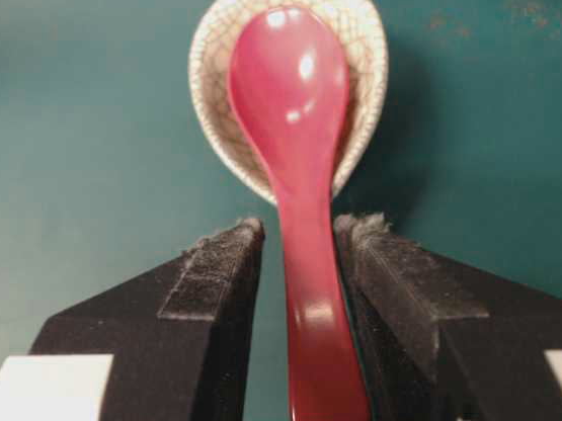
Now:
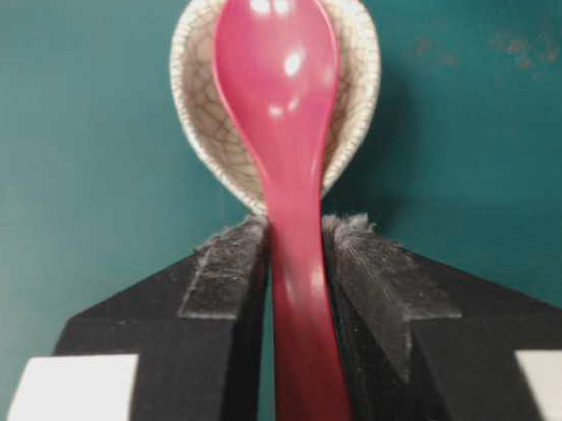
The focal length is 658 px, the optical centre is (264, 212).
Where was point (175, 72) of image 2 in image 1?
[194, 86]
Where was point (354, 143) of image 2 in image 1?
[368, 129]
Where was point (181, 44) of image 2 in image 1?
[198, 59]
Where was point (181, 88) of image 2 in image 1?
[202, 101]
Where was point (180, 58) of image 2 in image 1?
[198, 72]
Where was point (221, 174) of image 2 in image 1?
[245, 177]
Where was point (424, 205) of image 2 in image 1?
[449, 179]
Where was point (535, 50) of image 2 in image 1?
[551, 8]
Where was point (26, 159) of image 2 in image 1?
[76, 183]
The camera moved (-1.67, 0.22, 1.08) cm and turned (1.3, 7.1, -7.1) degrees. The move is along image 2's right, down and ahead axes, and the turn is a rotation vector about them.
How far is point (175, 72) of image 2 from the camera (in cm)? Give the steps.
Same point in image 1: (194, 86)
Lens distortion: small
With the camera's turn undone = (194, 86) rotated by (-1.3, -7.1, 7.1) degrees = (126, 86)
Parallax in x = 126 - 175 = -49 px
Pixels from centre = 126 - 264 = -138 px
Depth = (focal length × move right - pixels from centre × move ahead) / parallax = (658 × (-1.67) - (-138) × 1.08) / (-49) = (-1098.86 - (-149.04)) / (-49) = -949.82 / (-49) = 19.4 cm
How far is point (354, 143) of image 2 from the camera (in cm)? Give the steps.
Same point in image 1: (368, 129)
Lens distortion: small
With the camera's turn undone = (368, 129) rotated by (-1.3, -7.1, 7.1) degrees = (294, 153)
Parallax in x = 294 - 354 = -60 px
Pixels from centre = 294 - 264 = 30 px
Depth = (focal length × move right - pixels from centre × move ahead) / parallax = (658 × (-1.67) - 30 × 1.08) / (-60) = (-1098.86 - 32.4) / (-60) = -1131.26 / (-60) = 18.9 cm
